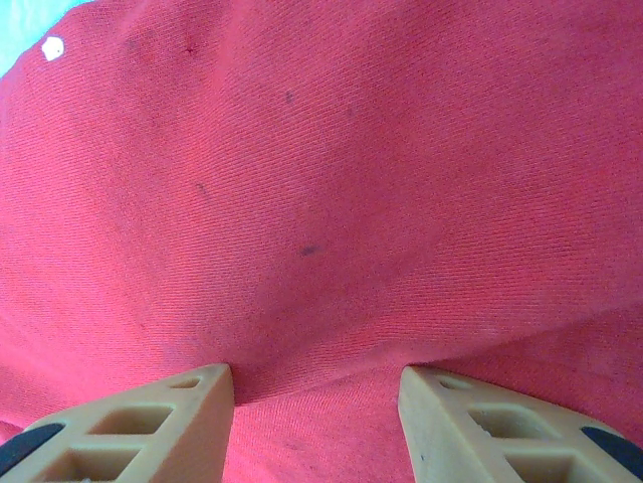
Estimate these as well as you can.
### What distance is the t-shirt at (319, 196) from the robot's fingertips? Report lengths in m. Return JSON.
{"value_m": 0.046}

